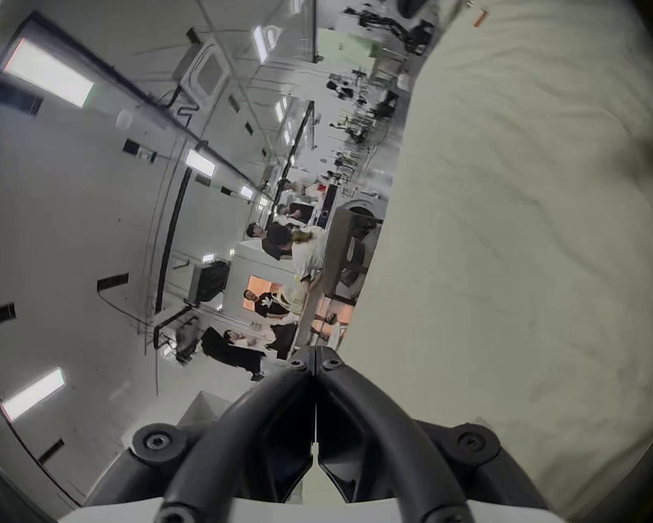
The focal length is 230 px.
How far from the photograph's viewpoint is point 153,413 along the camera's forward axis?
10.361 feet

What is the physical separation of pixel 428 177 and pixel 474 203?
0.886ft

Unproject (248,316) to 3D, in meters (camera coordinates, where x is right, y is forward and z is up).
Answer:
(-2.550, 7.112, -1.840)

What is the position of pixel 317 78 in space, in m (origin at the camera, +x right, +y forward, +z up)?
(-0.203, 5.565, 5.688)

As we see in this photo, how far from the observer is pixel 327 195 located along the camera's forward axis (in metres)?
2.007

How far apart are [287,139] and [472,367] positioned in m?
9.480

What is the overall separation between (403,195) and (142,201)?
20.689ft

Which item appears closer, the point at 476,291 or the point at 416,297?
the point at 476,291

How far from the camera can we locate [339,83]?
3906 mm

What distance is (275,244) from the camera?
5.660ft

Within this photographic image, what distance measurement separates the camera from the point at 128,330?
4.880 meters

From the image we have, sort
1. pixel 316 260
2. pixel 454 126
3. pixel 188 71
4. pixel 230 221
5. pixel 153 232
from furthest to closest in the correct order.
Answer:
pixel 230 221 > pixel 153 232 > pixel 188 71 > pixel 316 260 > pixel 454 126

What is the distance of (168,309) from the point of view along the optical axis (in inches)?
162.93

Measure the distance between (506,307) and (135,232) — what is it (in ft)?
22.245

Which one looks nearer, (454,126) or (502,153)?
(502,153)

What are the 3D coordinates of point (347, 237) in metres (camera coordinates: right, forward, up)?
(0.125, 1.335, 0.143)

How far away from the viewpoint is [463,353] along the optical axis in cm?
29.1

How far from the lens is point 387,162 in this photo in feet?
12.002

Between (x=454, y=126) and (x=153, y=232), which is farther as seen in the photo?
(x=153, y=232)

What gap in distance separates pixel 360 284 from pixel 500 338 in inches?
52.18

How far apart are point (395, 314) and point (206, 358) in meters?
6.788

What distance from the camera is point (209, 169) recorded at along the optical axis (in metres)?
4.234

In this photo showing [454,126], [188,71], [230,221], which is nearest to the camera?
[454,126]
